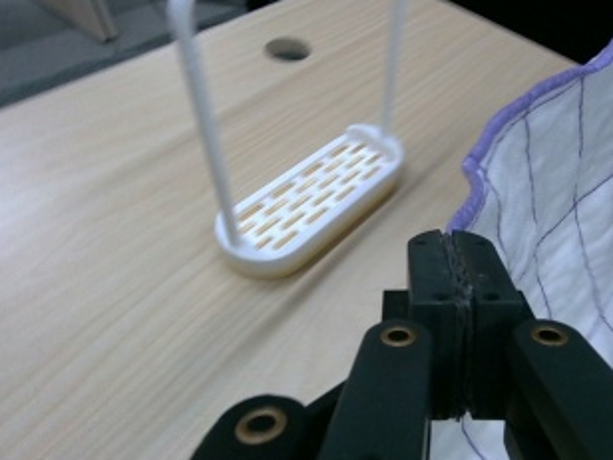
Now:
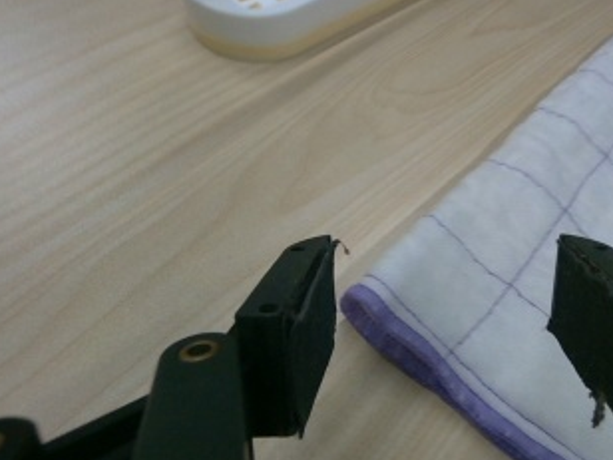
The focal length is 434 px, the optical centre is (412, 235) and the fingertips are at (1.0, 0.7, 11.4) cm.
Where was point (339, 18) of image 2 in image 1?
[326, 238]
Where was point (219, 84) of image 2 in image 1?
[248, 302]
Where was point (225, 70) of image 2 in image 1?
[251, 289]
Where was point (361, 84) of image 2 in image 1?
[345, 288]
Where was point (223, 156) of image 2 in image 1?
[256, 363]
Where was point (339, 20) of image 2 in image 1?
[326, 239]
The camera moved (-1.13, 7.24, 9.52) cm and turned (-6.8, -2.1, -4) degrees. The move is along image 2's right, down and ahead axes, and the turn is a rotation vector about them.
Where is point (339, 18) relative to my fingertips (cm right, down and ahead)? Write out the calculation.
Same point in image 1: (326, 238)
Lens distortion: small
Corrected for the turn = (326, 238) rotated by (6.8, 2.1, 4) degrees = (344, 181)
Shift in y = 181 - 18 = 163 px
Pixels from centre = 181 - 235 = -54 px
Depth = (focal length * move down - pixels from centre * move ahead) / shift = (434 * 7.24 - (-54) * 9.52) / 163 = (3142.16 - (-514.08)) / 163 = 3656.24 / 163 = 22.4 cm
Right of the camera = (x - centre x) * depth / focal length = (339 - 412) * 22.4 / 434 = -3.8 cm
Down from the camera = (y - centre y) * depth / focal length = (18 - 235) * 22.4 / 434 = -11.2 cm
From the fingertips = (right, down, depth) - fingertips = (-3.8, -11.2, 22.4) - (1.0, 0.7, 11.4) = (-4.8, -11.9, 11.0) cm
Would the fingertips close on that exact spot? no
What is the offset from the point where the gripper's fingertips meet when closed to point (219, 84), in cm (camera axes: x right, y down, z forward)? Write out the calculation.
Same point in image 1: (248, 302)
Lens distortion: small
Corrected for the turn = (248, 302) rotated by (6.8, 2.1, 4) degrees = (265, 239)
Shift in y = 239 - 84 = 155 px
Pixels from centre = 239 - 235 = 4 px
Depth = (focal length * move down - pixels from centre * move ahead) / shift = (434 * 7.24 - 4 * 9.52) / 155 = (3142.16 - 38.08) / 155 = 3104.08 / 155 = 20.0 cm
Right of the camera = (x - centre x) * depth / focal length = (219 - 412) * 20.0 / 434 = -8.9 cm
Down from the camera = (y - centre y) * depth / focal length = (84 - 235) * 20.0 / 434 = -7.0 cm
From the fingertips = (right, down, depth) - fingertips = (-8.9, -7.0, 20.0) - (1.0, 0.7, 11.4) = (-9.9, -7.7, 8.6) cm
Would the fingertips close on that exact spot? no
